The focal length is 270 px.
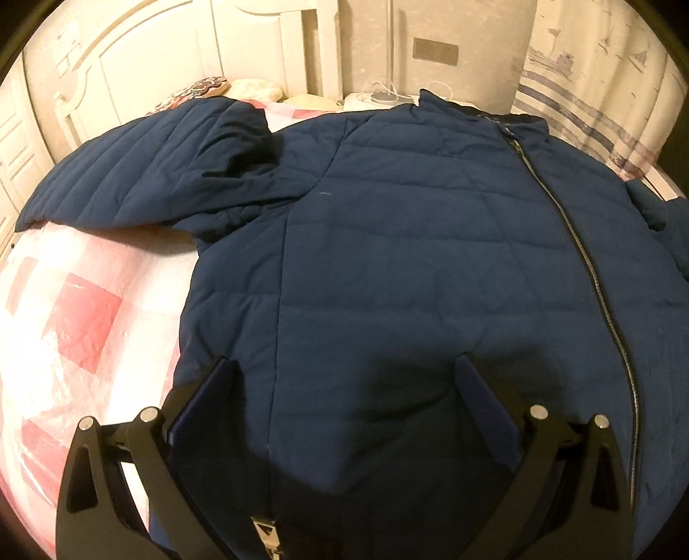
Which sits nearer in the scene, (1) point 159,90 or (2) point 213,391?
(2) point 213,391

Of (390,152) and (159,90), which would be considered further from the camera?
(159,90)

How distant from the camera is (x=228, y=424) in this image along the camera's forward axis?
80mm

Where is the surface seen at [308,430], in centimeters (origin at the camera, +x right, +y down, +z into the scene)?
(-1.2, 4.9, 8.0)

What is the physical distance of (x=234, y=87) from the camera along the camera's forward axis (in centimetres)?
60.6

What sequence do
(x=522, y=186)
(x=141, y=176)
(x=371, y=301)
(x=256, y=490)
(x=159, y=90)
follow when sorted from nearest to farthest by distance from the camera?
1. (x=256, y=490)
2. (x=371, y=301)
3. (x=141, y=176)
4. (x=522, y=186)
5. (x=159, y=90)

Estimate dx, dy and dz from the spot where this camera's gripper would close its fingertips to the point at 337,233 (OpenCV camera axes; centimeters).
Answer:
(-0.3, -6.0, 0.3)

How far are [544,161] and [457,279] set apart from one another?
0.656 ft

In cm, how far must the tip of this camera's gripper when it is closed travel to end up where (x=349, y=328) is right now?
3.3

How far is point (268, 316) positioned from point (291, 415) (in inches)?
1.64

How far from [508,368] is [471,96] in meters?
1.02

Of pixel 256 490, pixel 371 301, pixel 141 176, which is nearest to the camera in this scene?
pixel 256 490

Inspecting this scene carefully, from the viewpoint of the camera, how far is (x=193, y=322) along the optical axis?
10.2 cm

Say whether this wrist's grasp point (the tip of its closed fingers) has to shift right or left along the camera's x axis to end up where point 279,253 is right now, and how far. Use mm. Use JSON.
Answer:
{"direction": "left", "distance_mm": 31}

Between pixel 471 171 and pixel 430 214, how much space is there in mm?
70

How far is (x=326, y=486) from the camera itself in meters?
0.07

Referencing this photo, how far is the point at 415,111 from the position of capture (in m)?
0.23

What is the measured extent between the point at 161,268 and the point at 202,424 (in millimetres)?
120

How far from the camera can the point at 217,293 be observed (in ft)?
0.36

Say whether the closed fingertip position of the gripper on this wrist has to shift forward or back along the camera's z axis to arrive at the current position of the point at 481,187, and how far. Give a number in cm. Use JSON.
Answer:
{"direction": "forward", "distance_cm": 2.7}

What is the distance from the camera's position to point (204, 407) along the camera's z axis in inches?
2.89

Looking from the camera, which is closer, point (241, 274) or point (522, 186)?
point (241, 274)

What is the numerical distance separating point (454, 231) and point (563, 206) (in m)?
0.12

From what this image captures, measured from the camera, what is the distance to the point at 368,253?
0.12 m

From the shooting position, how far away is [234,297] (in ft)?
0.36

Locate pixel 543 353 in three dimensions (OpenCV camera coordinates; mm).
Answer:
(86, 30, 89)

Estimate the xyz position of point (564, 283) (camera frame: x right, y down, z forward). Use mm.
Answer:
(121, 0, 110)
